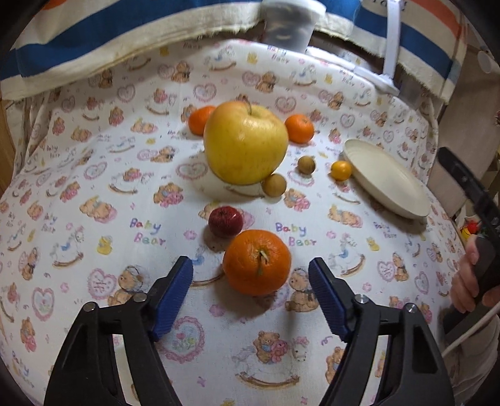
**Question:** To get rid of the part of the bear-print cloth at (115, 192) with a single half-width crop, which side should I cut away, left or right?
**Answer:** Left

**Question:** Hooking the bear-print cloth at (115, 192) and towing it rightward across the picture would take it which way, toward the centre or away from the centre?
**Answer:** Toward the centre

